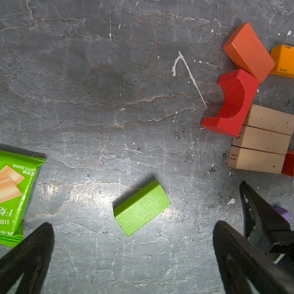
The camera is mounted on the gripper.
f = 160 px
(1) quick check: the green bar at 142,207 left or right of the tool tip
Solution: Compared with the jaws, the green bar at 142,207 is off to the right.
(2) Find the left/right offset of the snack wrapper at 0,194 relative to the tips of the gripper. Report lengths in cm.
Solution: Measured left/right from the fingertips, the snack wrapper at 0,194 sits 11.9 cm left.
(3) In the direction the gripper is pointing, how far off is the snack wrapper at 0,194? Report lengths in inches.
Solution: Along the tool axis, the snack wrapper at 0,194 sits beyond the tool tip by 2.1 in.
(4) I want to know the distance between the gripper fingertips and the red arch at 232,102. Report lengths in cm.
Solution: From the fingertips, the distance to the red arch at 232,102 comes to 17.2 cm.
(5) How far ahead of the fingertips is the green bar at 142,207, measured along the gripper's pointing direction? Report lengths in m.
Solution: In the gripper's forward direction, the gap from the tips to the green bar at 142,207 measures 0.070 m.
